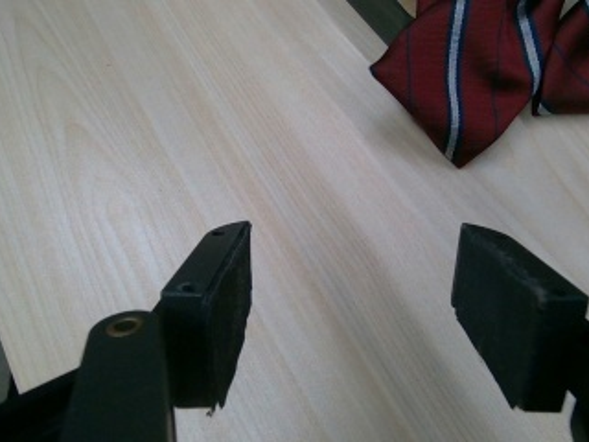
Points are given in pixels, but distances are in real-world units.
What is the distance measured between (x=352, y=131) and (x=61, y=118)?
15.3 cm

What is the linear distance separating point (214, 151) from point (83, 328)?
0.100 meters

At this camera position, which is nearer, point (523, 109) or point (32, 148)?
point (523, 109)

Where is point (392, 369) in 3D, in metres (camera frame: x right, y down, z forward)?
(0.040, 0.061, 0.161)

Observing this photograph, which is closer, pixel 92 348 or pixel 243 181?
pixel 92 348

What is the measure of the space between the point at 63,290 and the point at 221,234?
0.436 ft

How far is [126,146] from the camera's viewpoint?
206 millimetres

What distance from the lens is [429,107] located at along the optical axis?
0.549ft

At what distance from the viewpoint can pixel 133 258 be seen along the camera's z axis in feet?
0.620

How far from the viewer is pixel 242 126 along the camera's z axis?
7.89 inches

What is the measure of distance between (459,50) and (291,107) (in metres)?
0.080

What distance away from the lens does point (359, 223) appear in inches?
7.07

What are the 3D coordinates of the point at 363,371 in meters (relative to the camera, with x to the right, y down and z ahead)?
(0.028, 0.062, 0.163)

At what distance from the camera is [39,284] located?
192mm

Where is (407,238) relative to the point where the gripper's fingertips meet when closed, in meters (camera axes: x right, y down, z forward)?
(0.036, 0.001, 0.063)

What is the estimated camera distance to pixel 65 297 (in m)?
0.188

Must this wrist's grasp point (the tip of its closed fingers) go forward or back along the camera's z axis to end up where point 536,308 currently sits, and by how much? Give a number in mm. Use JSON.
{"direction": "back", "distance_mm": 45}

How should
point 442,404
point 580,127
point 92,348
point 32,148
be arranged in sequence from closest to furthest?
point 92,348
point 442,404
point 580,127
point 32,148

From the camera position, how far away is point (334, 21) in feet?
0.689

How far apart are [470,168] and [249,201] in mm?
103

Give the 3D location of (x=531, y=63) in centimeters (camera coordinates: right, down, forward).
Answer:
(10.2, -6.8, 16.6)

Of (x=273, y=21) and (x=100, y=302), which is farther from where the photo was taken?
(x=273, y=21)

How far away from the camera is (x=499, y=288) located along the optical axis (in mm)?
79

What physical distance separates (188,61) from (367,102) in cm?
9.8

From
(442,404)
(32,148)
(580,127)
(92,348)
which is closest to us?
(92,348)

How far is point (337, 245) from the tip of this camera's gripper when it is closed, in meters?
0.067

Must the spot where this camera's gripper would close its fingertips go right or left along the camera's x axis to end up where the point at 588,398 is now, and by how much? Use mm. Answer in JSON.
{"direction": "right", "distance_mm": 33}
